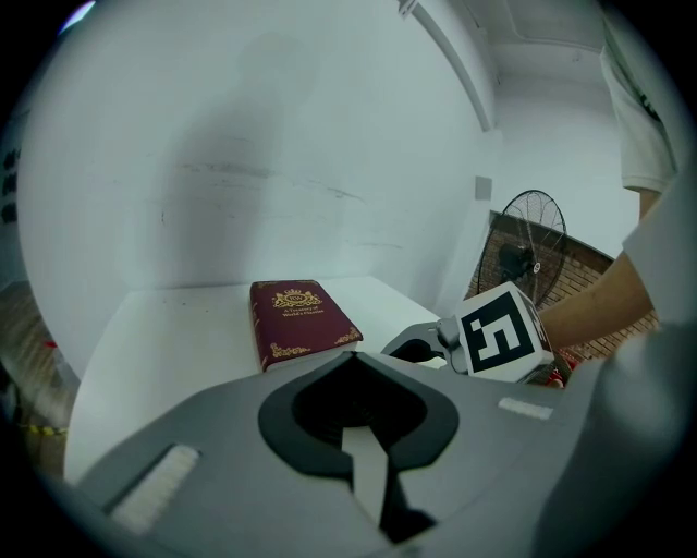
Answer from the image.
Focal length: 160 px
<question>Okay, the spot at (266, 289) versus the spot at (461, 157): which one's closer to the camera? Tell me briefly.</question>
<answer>The spot at (266, 289) is closer to the camera.</answer>
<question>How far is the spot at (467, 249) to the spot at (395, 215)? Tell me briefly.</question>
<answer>That's roughly 1114 millimeters.</answer>
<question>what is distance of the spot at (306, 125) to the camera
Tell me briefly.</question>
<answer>Depth: 313 millimeters.</answer>
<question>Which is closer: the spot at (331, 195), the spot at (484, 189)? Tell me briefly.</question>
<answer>That would be the spot at (331, 195).</answer>
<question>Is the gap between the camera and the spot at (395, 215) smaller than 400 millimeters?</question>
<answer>nope</answer>
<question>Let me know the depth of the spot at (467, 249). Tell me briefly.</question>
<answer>That's 1304 millimeters.</answer>
